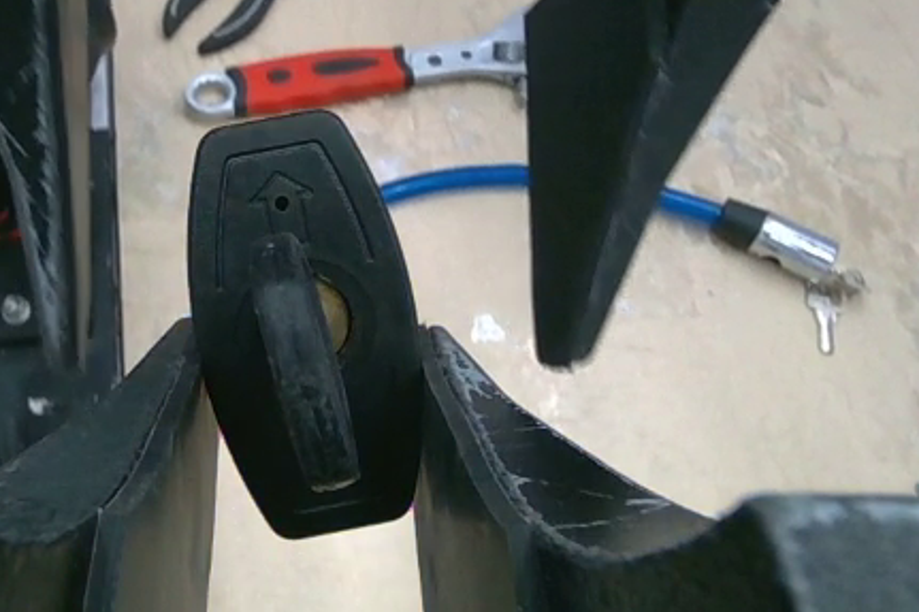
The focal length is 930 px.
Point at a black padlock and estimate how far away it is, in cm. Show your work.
Pixel: (299, 278)
Opposite edges: (264, 119), (345, 527)
Size in pixels = √((345 − 264)² + (527 − 119)²) = 416 px
True size ≈ 5.6 cm
Distance from the camera = focal length × true size / size in pixels = 930 × 5.6 / 416 = 12.5 cm
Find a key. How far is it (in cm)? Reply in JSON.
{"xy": [821, 303], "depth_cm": 49.0}
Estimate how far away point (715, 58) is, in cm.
14.0
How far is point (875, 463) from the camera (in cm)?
43.9
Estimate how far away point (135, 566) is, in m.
0.074
